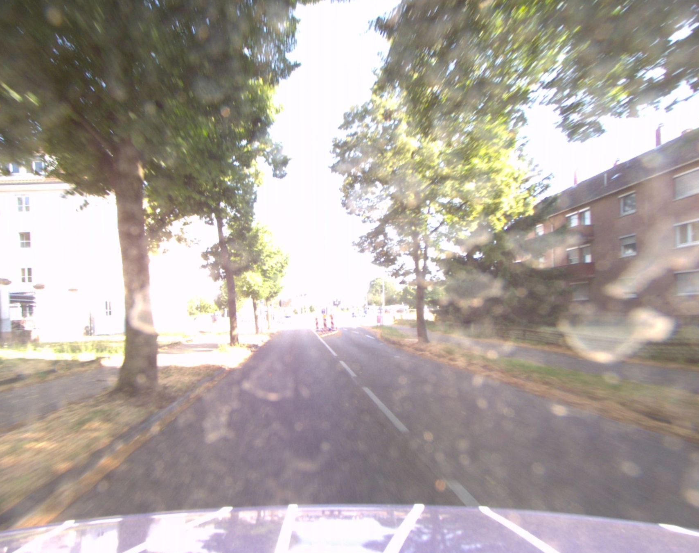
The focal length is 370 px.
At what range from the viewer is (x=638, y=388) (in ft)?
25.8

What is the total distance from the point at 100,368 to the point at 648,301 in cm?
3067

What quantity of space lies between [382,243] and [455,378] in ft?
27.8

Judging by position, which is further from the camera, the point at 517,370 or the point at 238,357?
the point at 238,357

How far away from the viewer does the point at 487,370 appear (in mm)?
10298

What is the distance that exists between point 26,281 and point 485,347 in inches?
1239

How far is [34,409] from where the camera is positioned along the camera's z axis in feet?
18.6

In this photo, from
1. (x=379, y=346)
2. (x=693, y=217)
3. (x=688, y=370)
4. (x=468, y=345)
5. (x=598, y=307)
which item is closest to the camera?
(x=688, y=370)

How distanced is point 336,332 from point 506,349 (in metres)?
16.9

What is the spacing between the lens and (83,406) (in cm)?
591

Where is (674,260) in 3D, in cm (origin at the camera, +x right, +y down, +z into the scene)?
(1842, -68, 2501)

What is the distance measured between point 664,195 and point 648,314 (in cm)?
711

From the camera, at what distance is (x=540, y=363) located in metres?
11.8

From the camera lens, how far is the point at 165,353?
15.2m

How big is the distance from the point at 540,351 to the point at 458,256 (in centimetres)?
1765

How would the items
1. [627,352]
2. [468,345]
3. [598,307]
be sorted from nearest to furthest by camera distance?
[627,352] → [468,345] → [598,307]

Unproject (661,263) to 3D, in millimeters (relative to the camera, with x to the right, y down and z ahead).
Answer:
(18315, -553, 25801)

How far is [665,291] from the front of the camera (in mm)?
25423

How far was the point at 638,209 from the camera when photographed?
2755 centimetres

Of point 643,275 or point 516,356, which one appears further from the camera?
point 643,275

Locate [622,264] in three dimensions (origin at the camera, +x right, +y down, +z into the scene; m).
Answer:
(17.92, -0.54, 28.49)

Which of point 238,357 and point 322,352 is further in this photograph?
point 322,352

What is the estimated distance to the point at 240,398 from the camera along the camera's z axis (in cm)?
721
